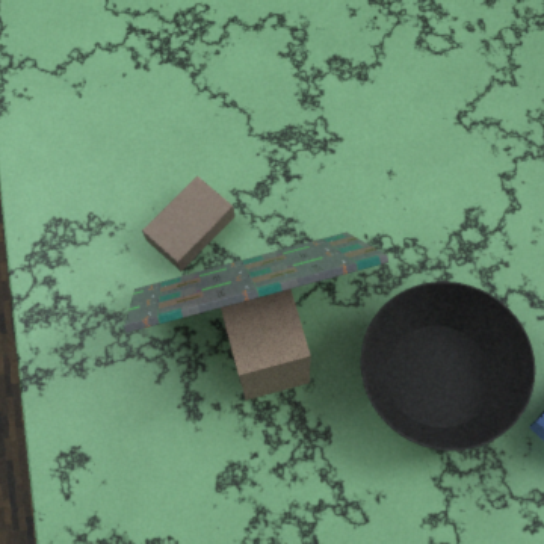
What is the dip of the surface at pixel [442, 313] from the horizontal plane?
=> approximately 50°
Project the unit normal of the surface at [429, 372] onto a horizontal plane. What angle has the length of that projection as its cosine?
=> approximately 90°
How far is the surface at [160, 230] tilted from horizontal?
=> approximately 0°
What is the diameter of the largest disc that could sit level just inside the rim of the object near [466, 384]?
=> approximately 116 mm
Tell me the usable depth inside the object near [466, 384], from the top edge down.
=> approximately 41 mm
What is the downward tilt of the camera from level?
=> approximately 71°
